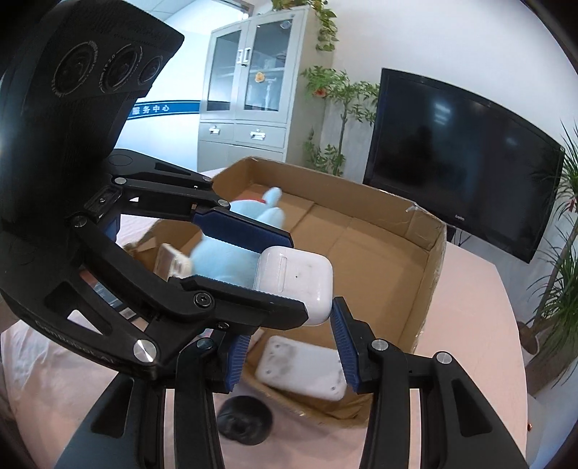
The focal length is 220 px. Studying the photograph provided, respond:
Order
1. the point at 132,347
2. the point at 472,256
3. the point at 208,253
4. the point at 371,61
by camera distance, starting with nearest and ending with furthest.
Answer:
the point at 132,347 → the point at 208,253 → the point at 472,256 → the point at 371,61

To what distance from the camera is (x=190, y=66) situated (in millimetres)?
1036

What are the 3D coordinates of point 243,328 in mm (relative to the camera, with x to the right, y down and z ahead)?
(-17, 32, 77)

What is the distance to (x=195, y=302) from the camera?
6.8 centimetres

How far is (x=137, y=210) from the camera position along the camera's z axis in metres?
0.092

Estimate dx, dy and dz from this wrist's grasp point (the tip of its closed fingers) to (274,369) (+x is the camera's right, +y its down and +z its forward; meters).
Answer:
(-0.017, 0.100, 0.085)

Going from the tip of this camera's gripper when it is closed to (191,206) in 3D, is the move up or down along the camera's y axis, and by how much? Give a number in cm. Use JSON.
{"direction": "up", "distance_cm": 5.7}

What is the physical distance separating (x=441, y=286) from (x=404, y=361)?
0.475 metres

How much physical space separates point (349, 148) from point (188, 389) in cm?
128.7

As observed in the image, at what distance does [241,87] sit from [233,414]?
1.360 m

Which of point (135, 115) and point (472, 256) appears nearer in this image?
point (472, 256)

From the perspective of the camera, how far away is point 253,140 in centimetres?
110.6

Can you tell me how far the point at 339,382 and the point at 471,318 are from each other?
0.351 m

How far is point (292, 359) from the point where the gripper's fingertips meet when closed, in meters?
0.130

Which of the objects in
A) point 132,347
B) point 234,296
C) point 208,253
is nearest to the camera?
point 132,347

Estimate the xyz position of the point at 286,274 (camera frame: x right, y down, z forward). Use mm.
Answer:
(-1, 15, 102)

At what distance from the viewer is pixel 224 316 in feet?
0.240

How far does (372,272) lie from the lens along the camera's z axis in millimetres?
309

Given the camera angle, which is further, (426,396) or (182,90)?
(182,90)

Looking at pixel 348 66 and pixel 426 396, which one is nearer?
pixel 426 396

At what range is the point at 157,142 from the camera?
1171 mm

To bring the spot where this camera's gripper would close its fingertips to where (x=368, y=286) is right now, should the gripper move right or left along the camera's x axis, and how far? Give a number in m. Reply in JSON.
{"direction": "right", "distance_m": 0.109}

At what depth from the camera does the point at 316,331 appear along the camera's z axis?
0.256 m

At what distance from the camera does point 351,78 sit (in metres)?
0.947

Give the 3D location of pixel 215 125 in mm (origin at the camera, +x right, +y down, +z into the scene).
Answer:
(-462, -734, 1211)

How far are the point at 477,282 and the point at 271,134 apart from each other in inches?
41.93

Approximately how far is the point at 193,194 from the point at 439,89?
3.528ft
